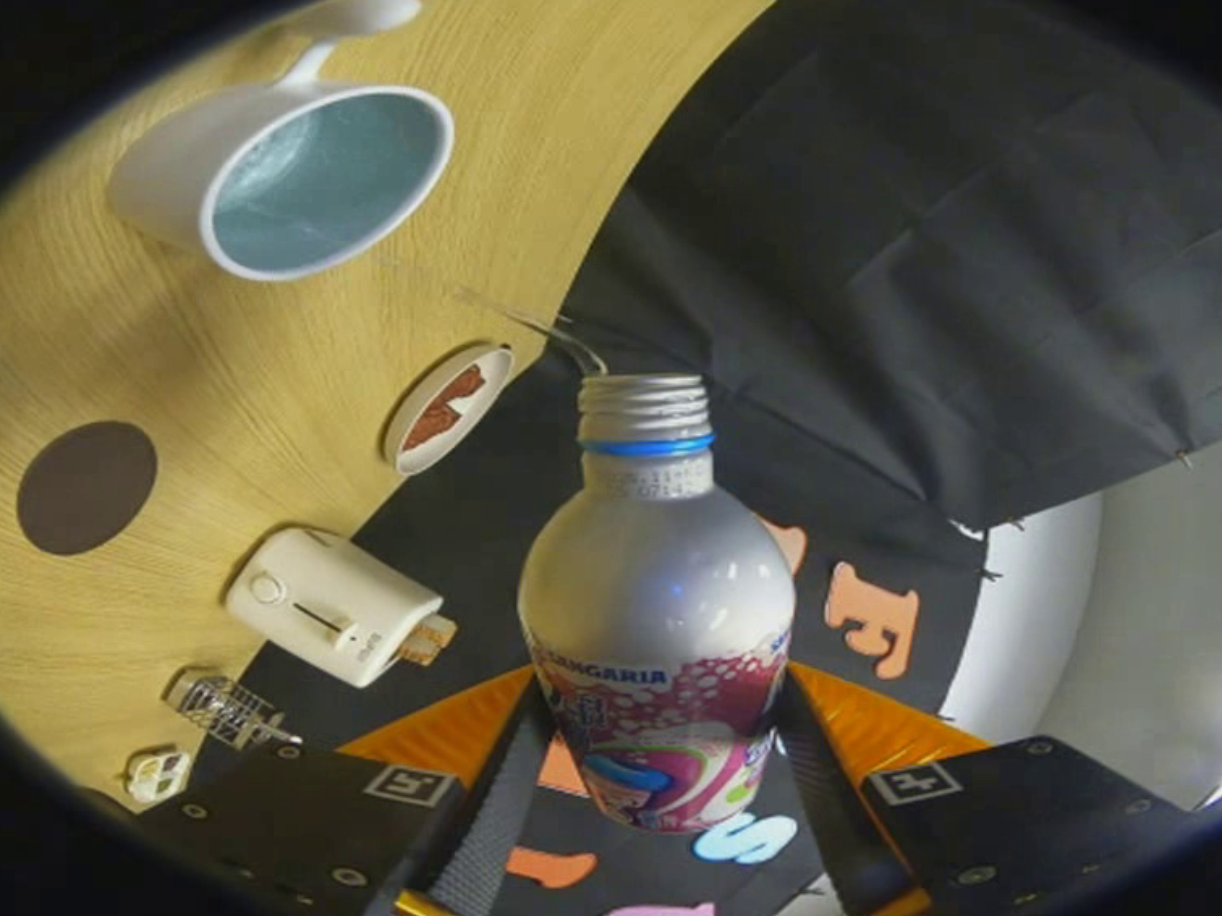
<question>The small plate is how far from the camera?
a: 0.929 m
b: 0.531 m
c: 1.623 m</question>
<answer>b</answer>
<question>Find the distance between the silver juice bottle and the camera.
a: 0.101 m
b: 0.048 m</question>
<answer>a</answer>
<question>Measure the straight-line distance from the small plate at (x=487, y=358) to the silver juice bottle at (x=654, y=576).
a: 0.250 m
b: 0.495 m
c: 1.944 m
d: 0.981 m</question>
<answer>b</answer>
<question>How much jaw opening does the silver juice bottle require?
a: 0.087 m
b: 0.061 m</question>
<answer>b</answer>
